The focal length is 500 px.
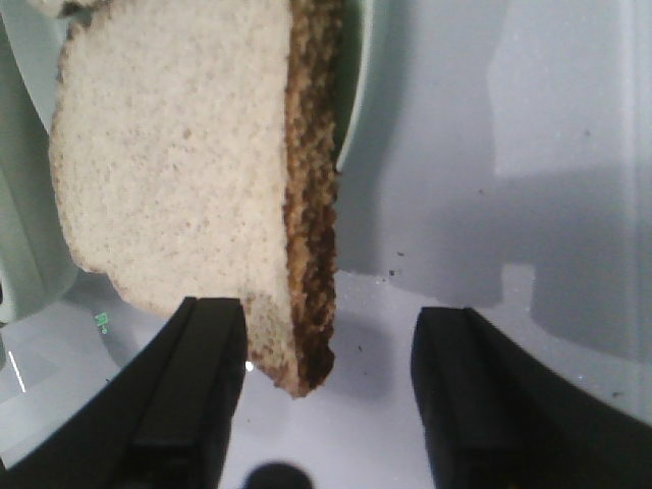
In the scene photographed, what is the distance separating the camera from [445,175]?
0.130m

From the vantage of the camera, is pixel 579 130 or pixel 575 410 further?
pixel 579 130

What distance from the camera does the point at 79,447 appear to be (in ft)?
0.224

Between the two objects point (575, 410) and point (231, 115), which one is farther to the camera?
point (231, 115)

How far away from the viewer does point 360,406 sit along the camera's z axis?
0.595 feet

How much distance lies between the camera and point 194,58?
13.7cm

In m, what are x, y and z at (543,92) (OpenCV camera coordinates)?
(0.047, -0.028, 0.109)

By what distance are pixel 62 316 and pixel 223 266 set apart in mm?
255

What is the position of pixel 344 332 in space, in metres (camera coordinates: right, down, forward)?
(0.006, 0.039, 0.174)

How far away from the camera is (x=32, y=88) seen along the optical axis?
0.211 meters

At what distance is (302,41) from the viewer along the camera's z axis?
111mm

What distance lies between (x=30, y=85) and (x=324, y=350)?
173 mm

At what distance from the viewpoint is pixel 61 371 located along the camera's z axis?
384 millimetres

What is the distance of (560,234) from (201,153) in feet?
0.315

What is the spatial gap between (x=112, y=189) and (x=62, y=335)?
8.96 inches

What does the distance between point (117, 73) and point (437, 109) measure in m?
0.106

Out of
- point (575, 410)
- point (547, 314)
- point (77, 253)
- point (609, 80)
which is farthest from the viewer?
point (77, 253)

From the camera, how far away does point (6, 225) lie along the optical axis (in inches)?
8.27

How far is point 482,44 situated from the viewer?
114 mm

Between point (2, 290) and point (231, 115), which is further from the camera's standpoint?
point (2, 290)

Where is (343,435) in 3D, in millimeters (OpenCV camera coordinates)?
(6, 82, 192)

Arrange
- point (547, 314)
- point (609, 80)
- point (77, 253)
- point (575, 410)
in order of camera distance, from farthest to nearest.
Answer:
point (77, 253)
point (547, 314)
point (609, 80)
point (575, 410)
